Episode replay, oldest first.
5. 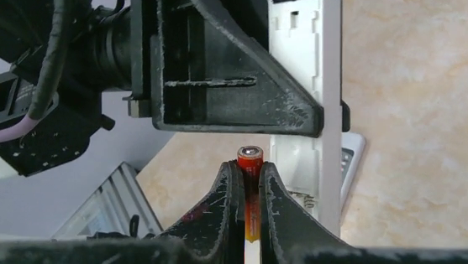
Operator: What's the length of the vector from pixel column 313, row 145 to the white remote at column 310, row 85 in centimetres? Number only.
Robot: 2.7
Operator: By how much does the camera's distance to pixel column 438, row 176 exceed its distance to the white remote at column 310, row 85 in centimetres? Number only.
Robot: 26.4
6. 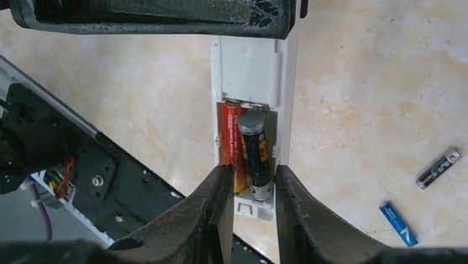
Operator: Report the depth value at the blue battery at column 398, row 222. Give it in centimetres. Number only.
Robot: 30.9
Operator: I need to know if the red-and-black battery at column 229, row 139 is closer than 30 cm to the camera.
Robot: yep
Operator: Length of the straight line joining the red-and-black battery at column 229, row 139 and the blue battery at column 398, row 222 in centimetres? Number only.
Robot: 23.2
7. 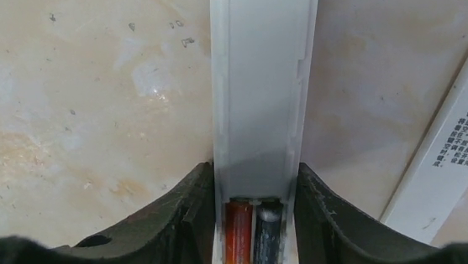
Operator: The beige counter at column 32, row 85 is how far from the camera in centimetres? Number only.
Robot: 13.8
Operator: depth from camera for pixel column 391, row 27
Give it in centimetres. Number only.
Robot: 11.9
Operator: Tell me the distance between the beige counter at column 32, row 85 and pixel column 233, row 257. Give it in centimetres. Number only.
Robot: 10.1
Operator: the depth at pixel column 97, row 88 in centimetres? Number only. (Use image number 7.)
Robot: 13.7
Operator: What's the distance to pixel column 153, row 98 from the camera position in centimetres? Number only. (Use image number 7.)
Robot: 13.8
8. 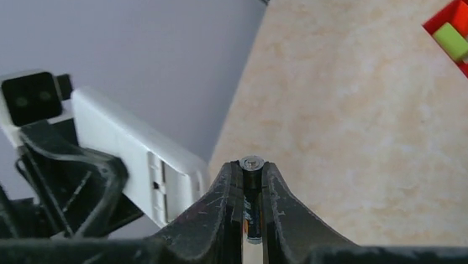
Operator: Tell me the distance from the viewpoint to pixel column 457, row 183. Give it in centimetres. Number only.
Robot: 39.7
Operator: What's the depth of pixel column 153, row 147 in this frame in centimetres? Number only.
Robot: 19.1
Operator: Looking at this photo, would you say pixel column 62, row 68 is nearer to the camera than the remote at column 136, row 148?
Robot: nope
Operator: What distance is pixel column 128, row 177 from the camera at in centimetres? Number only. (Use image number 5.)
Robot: 75.9
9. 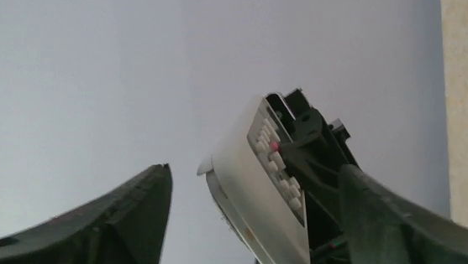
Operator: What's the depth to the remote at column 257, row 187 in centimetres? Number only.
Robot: 12.2
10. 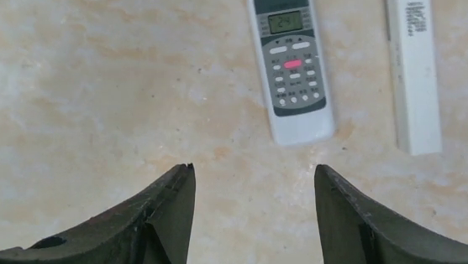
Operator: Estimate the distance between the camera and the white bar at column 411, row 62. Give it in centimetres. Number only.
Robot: 28.7
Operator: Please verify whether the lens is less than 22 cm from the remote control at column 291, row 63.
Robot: nope
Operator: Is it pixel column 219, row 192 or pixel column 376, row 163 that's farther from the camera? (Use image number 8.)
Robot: pixel column 376, row 163
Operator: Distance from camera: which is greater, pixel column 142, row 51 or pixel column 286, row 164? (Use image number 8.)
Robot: pixel column 142, row 51
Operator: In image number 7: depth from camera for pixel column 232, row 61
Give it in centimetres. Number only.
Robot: 10.3
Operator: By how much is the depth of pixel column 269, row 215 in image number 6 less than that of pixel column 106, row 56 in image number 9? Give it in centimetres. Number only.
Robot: 53.9
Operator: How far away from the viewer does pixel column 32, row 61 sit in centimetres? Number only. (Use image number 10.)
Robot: 31.4
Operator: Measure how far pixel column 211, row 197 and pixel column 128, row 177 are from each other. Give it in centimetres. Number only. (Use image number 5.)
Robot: 69.0
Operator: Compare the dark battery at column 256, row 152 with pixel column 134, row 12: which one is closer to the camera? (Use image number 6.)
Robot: pixel column 134, row 12
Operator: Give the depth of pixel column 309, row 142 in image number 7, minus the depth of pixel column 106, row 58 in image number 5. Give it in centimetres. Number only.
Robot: -9.1
